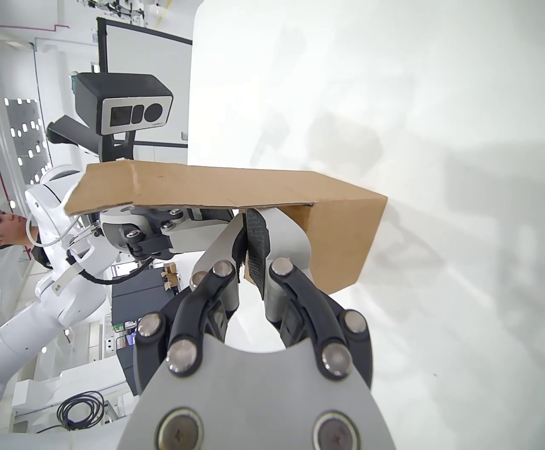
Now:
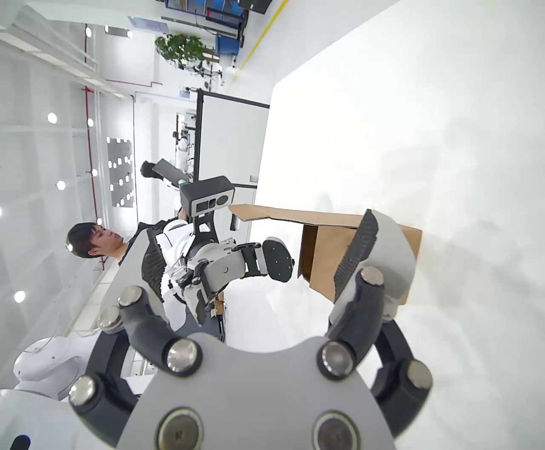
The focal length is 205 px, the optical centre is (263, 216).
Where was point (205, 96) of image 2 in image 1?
[109, 26]
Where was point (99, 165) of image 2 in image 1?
[1, 135]
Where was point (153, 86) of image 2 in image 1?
[57, 30]
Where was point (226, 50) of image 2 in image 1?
out of view
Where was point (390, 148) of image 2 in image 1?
[336, 67]
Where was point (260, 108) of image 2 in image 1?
[182, 44]
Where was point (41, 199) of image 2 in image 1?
out of view
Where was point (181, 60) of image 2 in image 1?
out of view
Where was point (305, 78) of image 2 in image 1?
out of view
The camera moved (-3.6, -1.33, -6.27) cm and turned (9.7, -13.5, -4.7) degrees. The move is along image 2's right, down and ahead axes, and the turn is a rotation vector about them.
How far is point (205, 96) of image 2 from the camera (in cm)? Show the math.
Same point in image 1: (109, 26)
Lens distortion: too large to triangulate
Depth by eye ≈ 77.6 cm
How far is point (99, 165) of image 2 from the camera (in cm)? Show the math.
Same point in image 1: (1, 135)
Lens distortion: too large to triangulate
Depth by eye ≈ 569.1 cm
